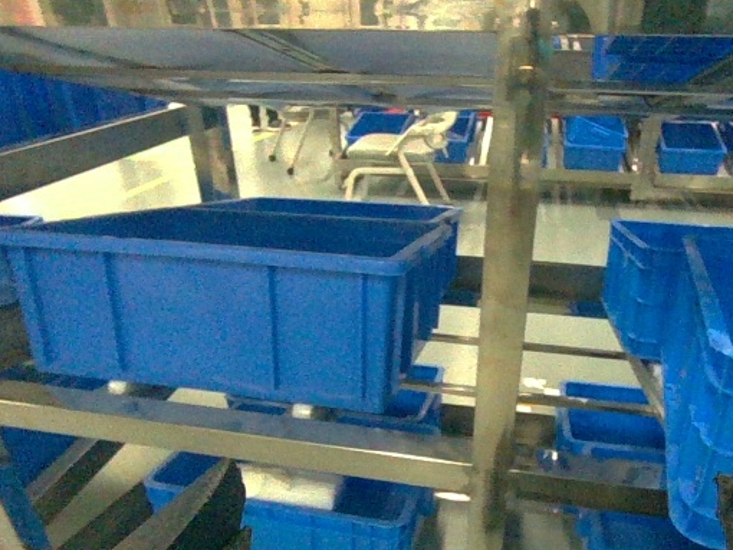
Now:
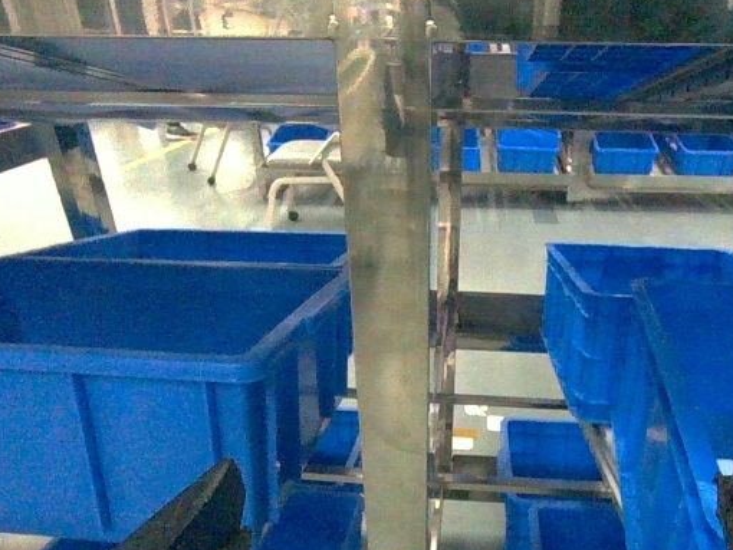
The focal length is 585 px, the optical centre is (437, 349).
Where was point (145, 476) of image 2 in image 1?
[308, 346]
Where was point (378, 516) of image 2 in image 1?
[486, 359]
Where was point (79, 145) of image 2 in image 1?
[218, 125]
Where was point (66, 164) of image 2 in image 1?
[208, 139]
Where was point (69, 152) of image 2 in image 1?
[211, 130]
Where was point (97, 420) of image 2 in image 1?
[279, 302]
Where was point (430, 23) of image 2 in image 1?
[554, 19]
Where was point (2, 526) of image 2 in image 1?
[193, 383]
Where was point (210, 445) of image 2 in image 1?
[359, 323]
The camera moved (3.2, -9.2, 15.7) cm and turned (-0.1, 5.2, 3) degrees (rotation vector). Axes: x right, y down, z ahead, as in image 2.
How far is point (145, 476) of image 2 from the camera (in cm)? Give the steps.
In image 1: (308, 346)
Lens distortion: small
With the camera's turn undone = (308, 346) rotated by (0.1, -5.2, -3) degrees = (251, 353)
Shift in y = 353 - 476 = -123 px
Pixels from centre = 353 - 349 = 4 px
Depth = (focal length · move down - pixels from centre · move ahead) / shift = (585 · (-9.2) - 4 · 15.7) / (-123) = (-5382 - 62.8) / (-123) = -5444.8 / (-123) = 44.3 cm
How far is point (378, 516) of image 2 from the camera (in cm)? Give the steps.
In image 1: (486, 359)
Lens distortion: small
With the camera's turn undone = (486, 359) rotated by (0.1, -5.2, -3) degrees = (433, 357)
Shift in y = 357 - 516 = -159 px
Pixels from centre = 357 - 349 = 8 px
Depth = (focal length · move down - pixels from centre · move ahead) / shift = (585 · (-9.2) - 8 · 15.7) / (-159) = (-5382 - 125.6) / (-159) = -5507.6 / (-159) = 34.6 cm
